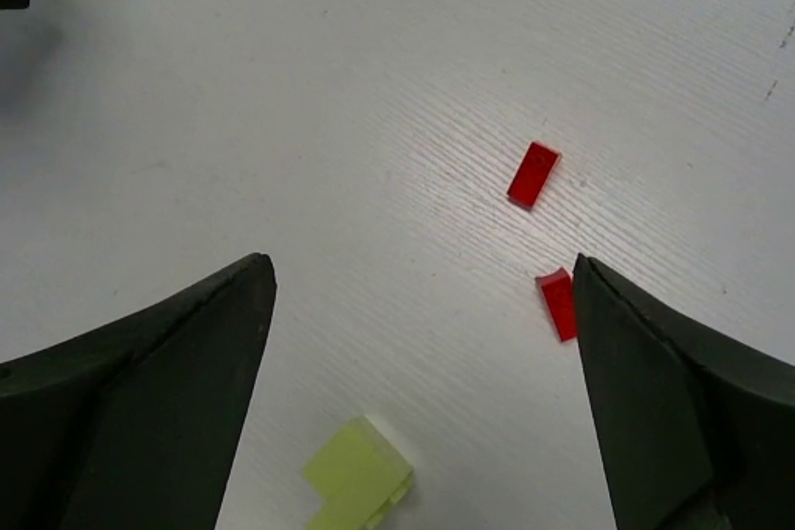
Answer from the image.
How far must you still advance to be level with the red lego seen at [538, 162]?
14.0 cm more.
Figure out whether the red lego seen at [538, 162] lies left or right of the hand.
It's right for the red lego seen at [538, 162].
